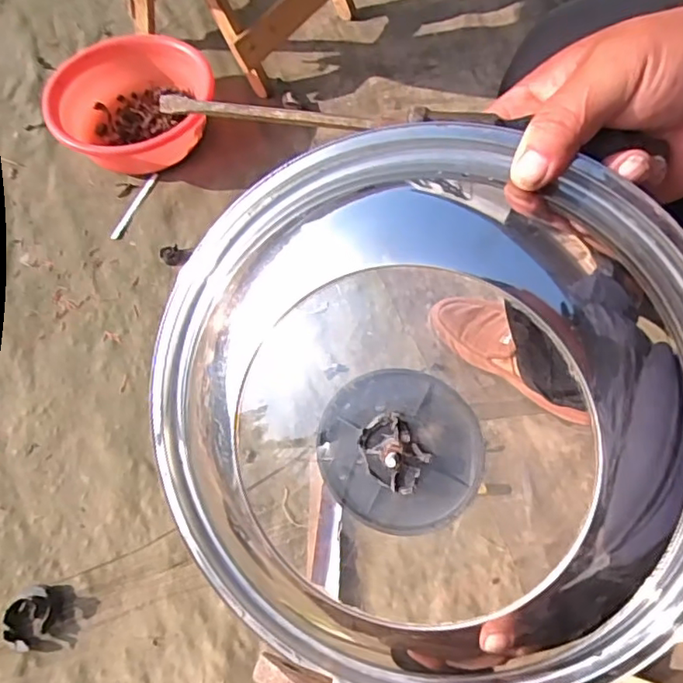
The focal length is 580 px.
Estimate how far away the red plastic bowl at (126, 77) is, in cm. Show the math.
Edge pixels: (41, 96), (214, 96)
Real span ≈ 27.6 cm
Apparent span = 214 − 41 = 173 px
Depth = focal length × real span / apparent span = 580 × 27.6 / 173 = 92.5 cm
